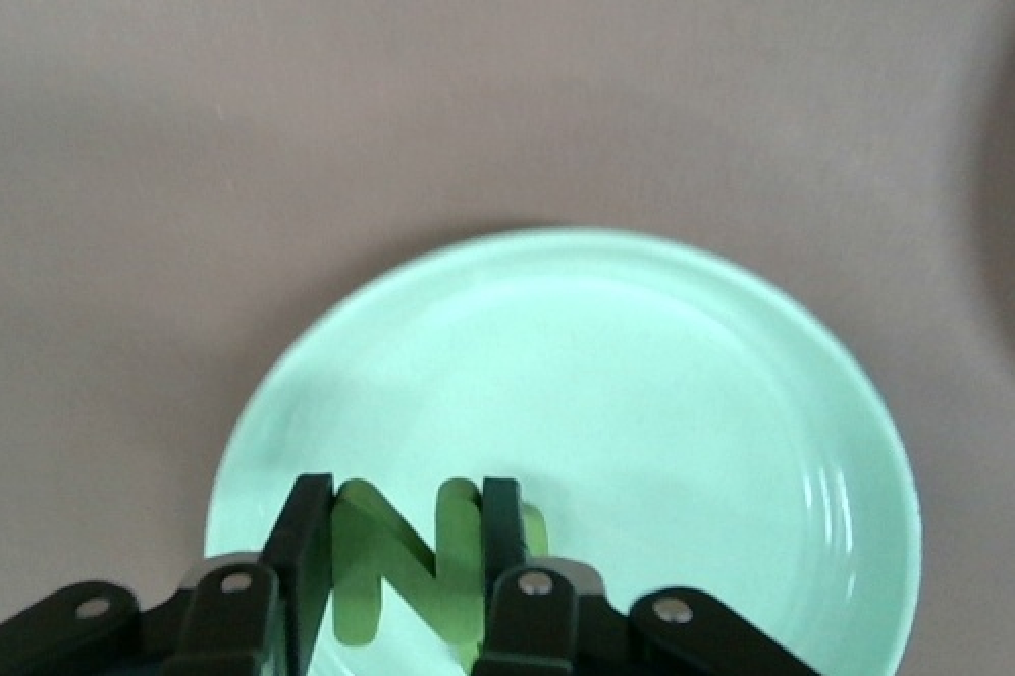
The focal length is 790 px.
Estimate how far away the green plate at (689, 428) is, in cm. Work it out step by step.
Actual size ≈ 17.7 cm
Edge pixels: (280, 361), (918, 507)
Size in the image = sqrt((918 - 280)^2 + (507 - 361)^2) = 654 px
Distance = focal length * actual size / size in the image = 790 * 17.7 / 654 = 21.4 cm
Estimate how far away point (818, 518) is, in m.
0.232
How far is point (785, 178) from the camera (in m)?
0.225
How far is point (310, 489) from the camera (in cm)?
15.3
